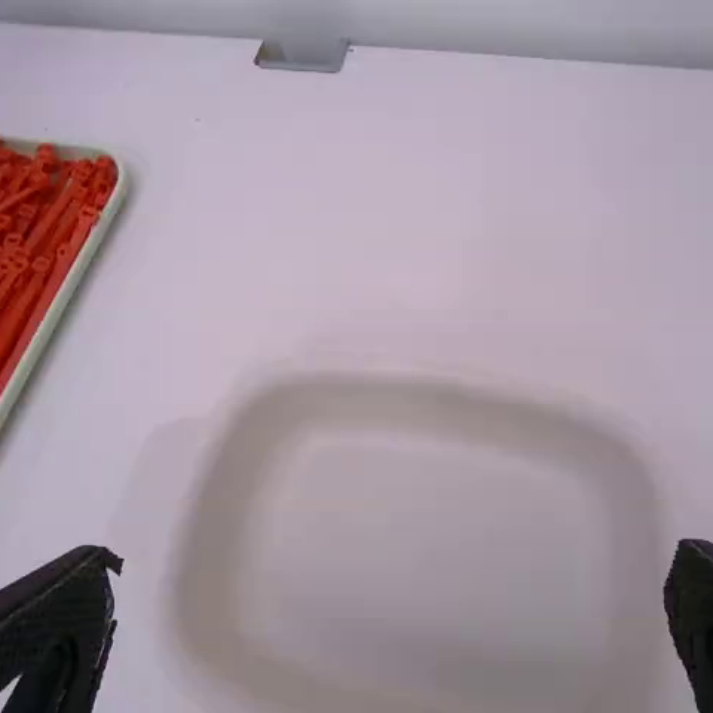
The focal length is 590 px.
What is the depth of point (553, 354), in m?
0.294
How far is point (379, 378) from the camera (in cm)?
25.6
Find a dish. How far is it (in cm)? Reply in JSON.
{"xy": [419, 548], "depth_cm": 25.3}
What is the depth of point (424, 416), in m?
0.269
